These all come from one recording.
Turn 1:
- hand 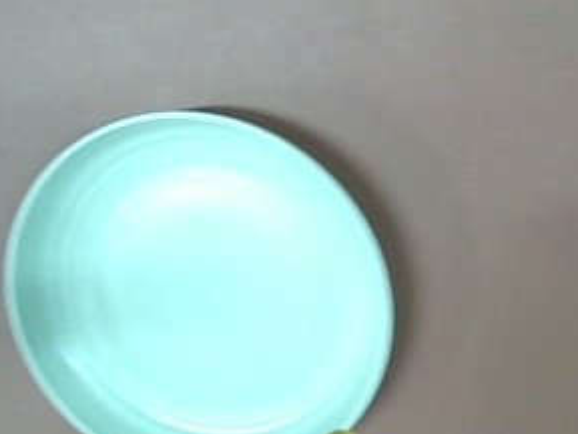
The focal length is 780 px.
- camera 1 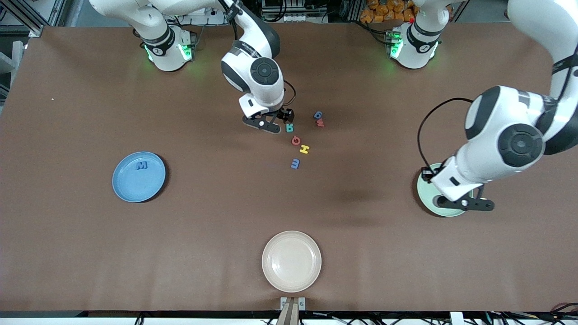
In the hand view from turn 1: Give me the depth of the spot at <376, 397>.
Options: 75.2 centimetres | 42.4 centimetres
42.4 centimetres
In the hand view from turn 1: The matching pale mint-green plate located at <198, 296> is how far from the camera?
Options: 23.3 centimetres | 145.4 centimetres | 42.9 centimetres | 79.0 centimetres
42.9 centimetres
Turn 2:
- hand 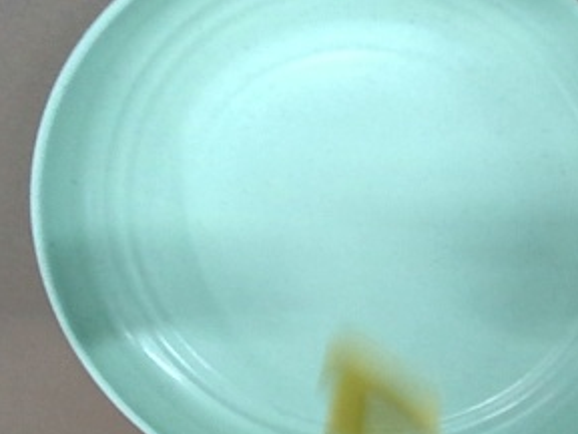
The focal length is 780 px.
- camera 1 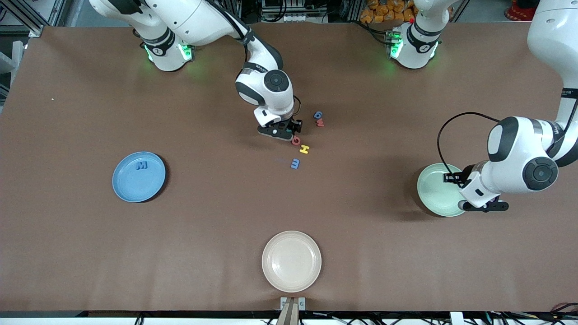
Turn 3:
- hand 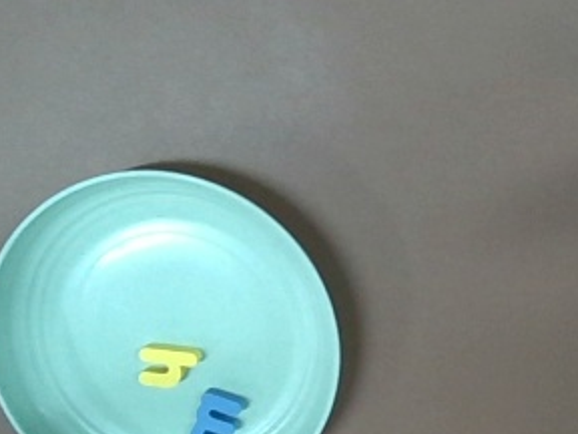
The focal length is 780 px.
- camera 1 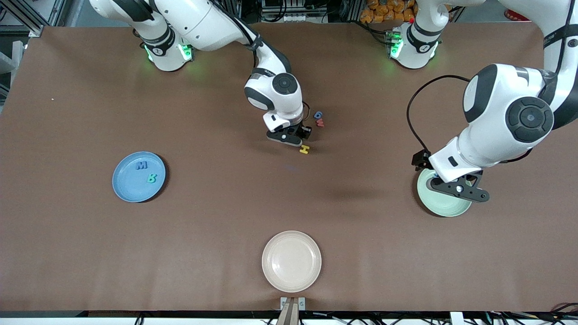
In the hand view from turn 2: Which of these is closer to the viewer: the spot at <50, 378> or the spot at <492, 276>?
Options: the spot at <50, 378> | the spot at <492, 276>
the spot at <492, 276>
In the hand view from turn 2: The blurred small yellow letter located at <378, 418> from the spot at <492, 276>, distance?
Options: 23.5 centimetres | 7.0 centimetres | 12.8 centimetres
7.0 centimetres
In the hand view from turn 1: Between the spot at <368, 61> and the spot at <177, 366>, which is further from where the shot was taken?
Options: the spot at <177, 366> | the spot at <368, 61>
the spot at <177, 366>
